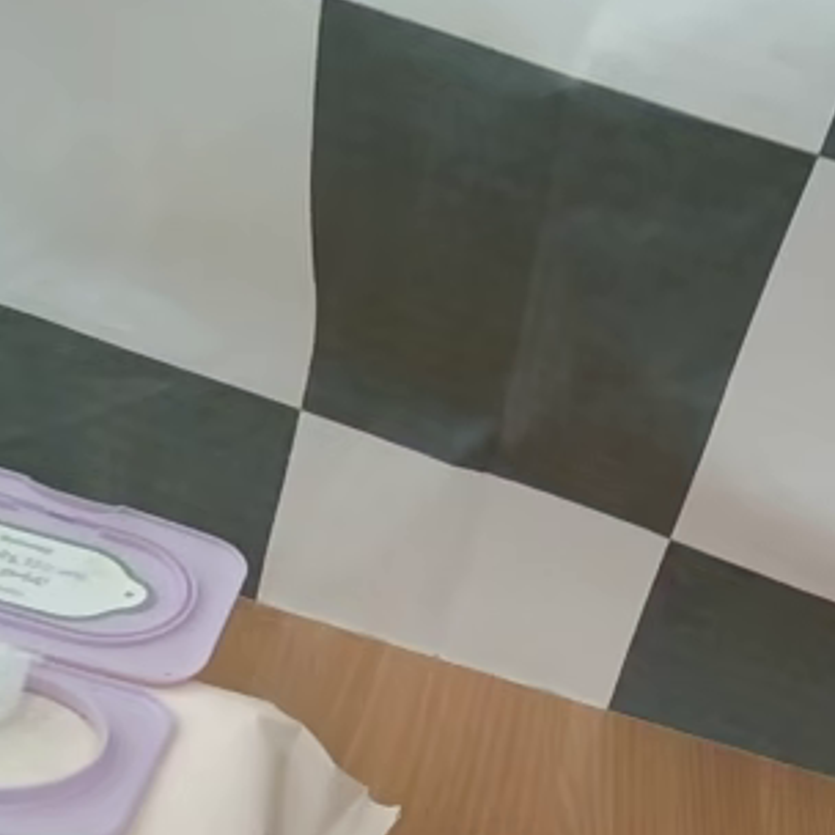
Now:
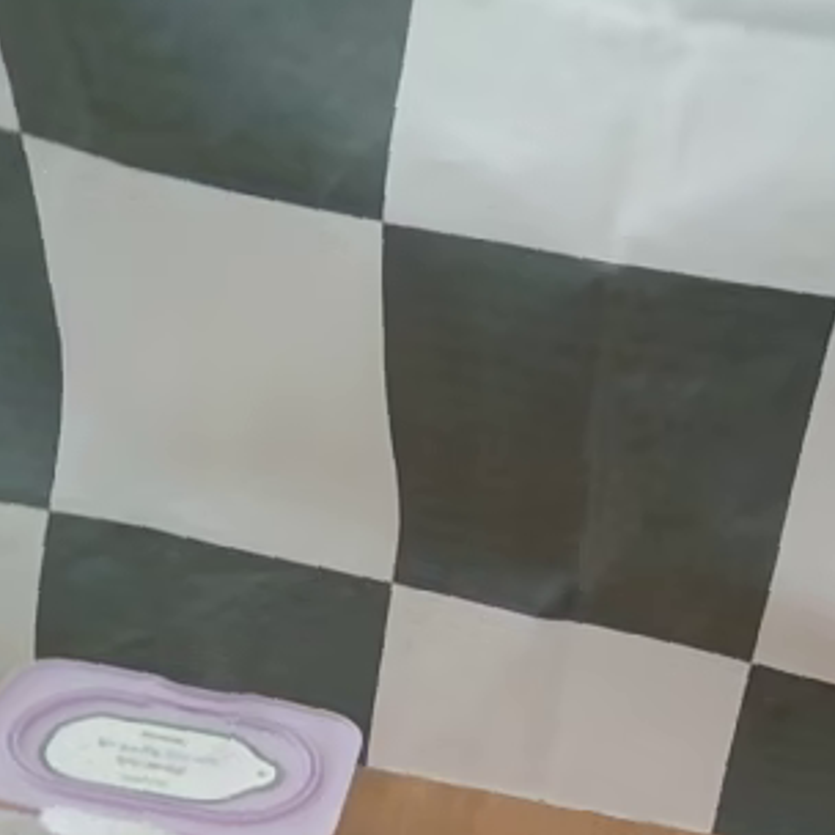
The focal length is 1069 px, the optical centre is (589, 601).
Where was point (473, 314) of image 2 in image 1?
[416, 117]
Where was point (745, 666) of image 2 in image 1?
[663, 541]
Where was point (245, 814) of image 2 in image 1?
[106, 635]
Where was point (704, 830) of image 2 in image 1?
[600, 705]
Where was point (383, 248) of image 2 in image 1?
[320, 23]
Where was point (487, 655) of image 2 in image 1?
[395, 498]
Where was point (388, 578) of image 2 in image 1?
[297, 403]
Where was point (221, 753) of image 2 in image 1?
[88, 568]
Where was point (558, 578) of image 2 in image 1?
[480, 424]
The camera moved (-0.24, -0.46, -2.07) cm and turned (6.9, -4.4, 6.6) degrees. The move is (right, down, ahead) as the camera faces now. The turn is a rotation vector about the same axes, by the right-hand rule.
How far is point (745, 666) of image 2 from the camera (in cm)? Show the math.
In image 1: (663, 541)
Lens distortion: small
With the camera's turn undone = (663, 541) rotated by (-6.9, 4.4, -6.6) degrees = (746, 657)
Disparity in y = 657 - 666 = -9 px, too small to triangulate
Depth ≈ 44.0 cm
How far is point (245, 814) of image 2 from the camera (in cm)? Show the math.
In image 1: (106, 635)
Lens distortion: small
With the camera's turn undone = (106, 635) rotated by (-6.9, 4.4, -6.6) degrees = (210, 812)
Disparity in x = 210 - 245 = -35 px
Pixels from centre = 210 - 589 = -379 px
Depth = (focal length * move right - pixels from centre * move ahead) / disparity = (1069 * (-0.24) - (-379) * (-2.07)) / (-35) = (-256.56 - 784.53) / (-35) = -1041.09 / (-35) = 29.7 cm
